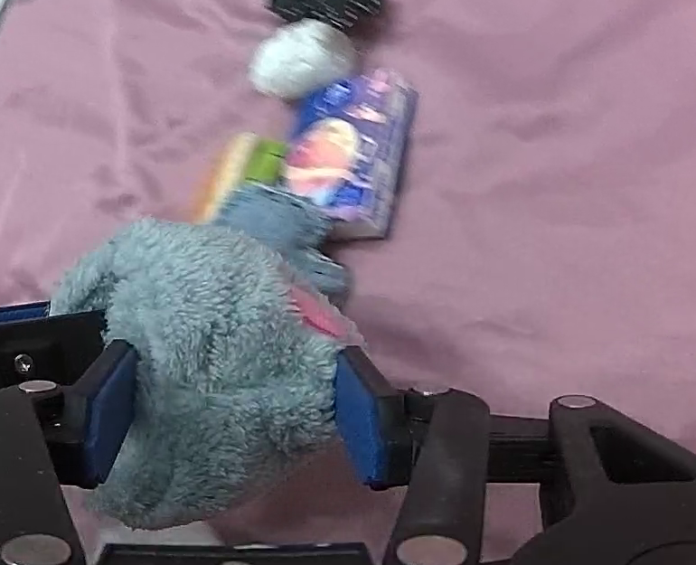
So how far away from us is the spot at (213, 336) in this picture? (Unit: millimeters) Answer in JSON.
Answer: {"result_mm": 137}
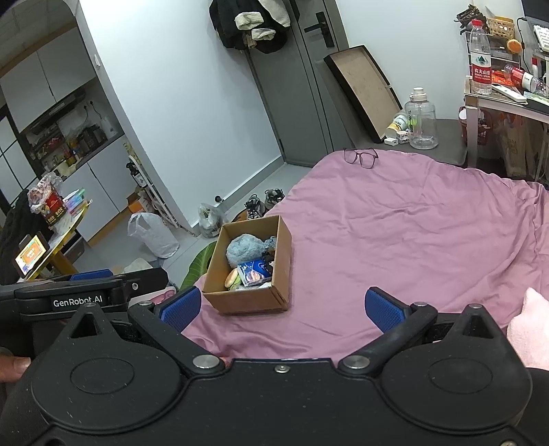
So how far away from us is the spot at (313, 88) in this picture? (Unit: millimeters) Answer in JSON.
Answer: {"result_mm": 1371}
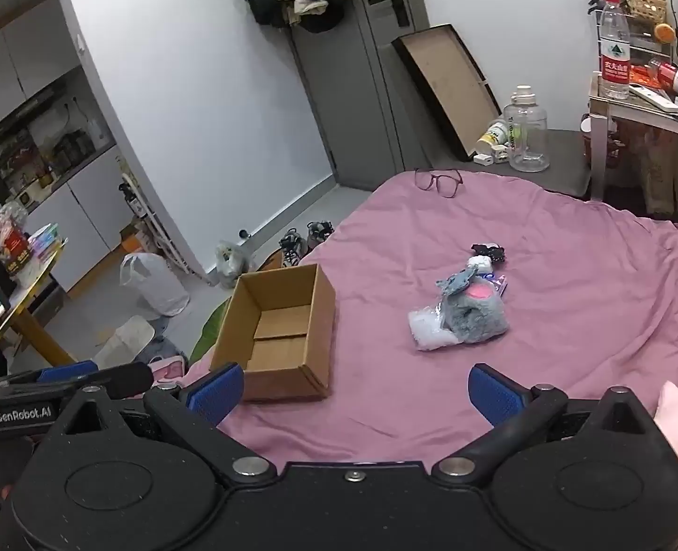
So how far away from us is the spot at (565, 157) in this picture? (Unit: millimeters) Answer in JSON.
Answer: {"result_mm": 800}
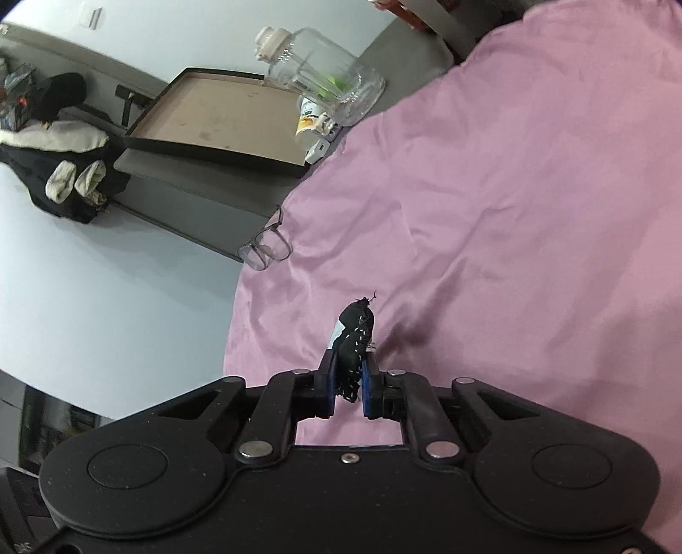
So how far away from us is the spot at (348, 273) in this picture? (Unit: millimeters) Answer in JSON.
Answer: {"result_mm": 280}
